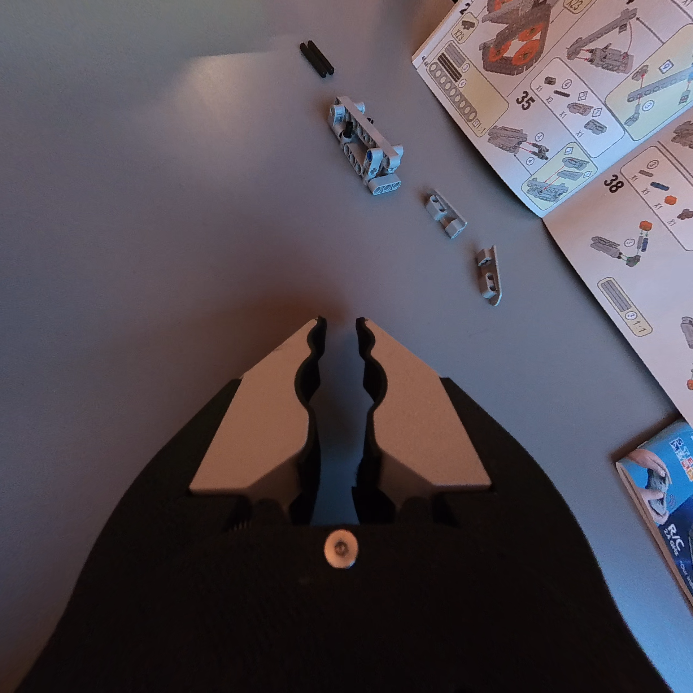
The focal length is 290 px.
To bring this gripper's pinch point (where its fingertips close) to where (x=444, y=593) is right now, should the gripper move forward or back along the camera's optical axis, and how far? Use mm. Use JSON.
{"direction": "back", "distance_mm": 108}

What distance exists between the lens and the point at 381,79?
0.776 feet

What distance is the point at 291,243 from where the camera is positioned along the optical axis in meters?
0.168

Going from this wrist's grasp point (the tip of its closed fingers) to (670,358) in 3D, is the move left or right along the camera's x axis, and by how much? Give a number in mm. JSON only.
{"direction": "right", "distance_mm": 221}

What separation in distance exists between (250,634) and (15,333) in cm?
15.4

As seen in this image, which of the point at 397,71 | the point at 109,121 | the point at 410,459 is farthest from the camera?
the point at 397,71

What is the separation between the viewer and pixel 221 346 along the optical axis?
140 millimetres

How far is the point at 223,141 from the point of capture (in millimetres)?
177

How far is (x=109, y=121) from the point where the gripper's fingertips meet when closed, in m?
0.171

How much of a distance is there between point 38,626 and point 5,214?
0.167 meters

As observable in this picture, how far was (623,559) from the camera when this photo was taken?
0.526ft

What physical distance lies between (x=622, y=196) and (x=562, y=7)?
12.6 centimetres

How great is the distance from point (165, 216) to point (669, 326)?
0.317 meters

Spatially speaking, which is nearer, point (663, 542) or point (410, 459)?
point (410, 459)

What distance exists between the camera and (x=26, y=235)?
13.3cm

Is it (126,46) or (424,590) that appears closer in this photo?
(424,590)

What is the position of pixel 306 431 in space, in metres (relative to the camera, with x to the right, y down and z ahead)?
(-0.011, 0.022, 0.077)

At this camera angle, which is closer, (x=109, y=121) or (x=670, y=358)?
(x=109, y=121)

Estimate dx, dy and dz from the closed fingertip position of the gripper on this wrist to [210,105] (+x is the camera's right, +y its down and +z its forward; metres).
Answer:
(-0.084, -0.138, 0.029)

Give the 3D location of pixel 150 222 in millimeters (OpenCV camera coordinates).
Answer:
(-101, -64, 150)

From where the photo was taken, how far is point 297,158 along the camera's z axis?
0.619ft

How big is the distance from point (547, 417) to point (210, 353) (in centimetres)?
19.4

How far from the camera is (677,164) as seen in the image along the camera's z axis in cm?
17.5

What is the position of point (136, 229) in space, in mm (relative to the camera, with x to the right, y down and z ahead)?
(-106, -59, 147)

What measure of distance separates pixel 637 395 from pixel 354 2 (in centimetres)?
39.7

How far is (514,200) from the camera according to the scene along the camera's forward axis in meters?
0.232

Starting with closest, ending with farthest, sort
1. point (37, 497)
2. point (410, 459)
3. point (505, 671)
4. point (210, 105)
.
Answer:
point (505, 671)
point (410, 459)
point (37, 497)
point (210, 105)
